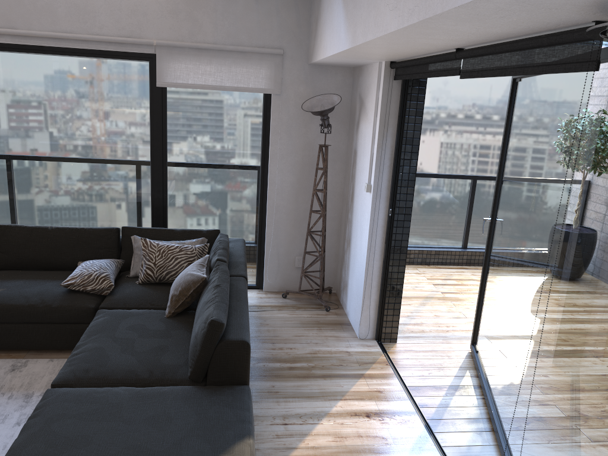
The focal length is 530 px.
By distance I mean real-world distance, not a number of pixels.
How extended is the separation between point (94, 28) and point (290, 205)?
2.14m

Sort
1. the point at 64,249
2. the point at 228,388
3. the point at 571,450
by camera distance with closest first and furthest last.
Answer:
1. the point at 571,450
2. the point at 228,388
3. the point at 64,249

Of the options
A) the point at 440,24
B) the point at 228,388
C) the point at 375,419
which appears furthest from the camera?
the point at 375,419

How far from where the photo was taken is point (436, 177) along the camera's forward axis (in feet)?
19.6

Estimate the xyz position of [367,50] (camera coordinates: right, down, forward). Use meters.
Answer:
(0.34, -1.01, 2.86)

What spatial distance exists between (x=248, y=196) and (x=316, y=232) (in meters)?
0.71

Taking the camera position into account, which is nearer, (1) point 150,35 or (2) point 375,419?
(2) point 375,419

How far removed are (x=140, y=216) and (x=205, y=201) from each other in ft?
1.93

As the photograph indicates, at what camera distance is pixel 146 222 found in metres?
4.72

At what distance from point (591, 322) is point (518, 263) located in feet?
3.64

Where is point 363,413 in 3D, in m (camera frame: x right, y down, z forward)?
(0.35, 1.05, 3.11)

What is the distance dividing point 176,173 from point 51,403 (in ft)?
8.47

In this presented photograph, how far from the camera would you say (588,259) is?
1969 mm

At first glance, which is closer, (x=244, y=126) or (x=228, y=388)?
(x=228, y=388)

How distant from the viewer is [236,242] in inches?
172

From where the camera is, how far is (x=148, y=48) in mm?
4253

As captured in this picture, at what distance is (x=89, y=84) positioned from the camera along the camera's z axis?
4360mm

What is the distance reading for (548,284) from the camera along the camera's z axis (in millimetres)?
2400

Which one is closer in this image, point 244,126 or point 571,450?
point 571,450

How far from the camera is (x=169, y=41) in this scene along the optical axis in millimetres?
4236

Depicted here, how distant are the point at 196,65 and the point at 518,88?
2498 millimetres

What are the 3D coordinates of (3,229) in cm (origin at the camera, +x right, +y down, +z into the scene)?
(-231, -5, 406)

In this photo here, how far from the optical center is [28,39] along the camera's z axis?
4133 millimetres
